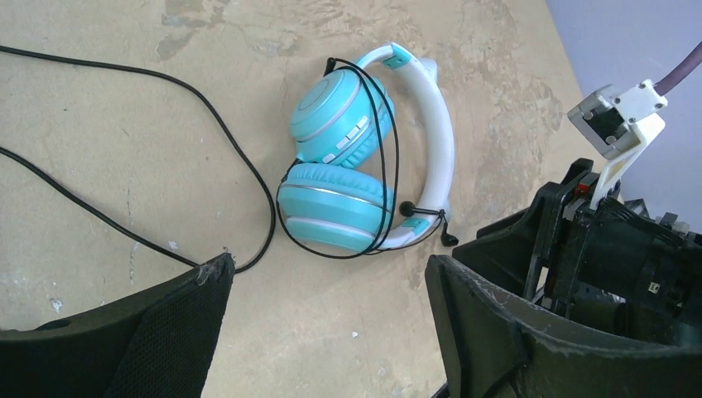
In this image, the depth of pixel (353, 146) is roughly 10.1 inches.
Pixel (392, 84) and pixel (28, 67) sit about 11.5 inches from each other.
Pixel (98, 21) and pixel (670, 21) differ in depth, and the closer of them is pixel (98, 21).
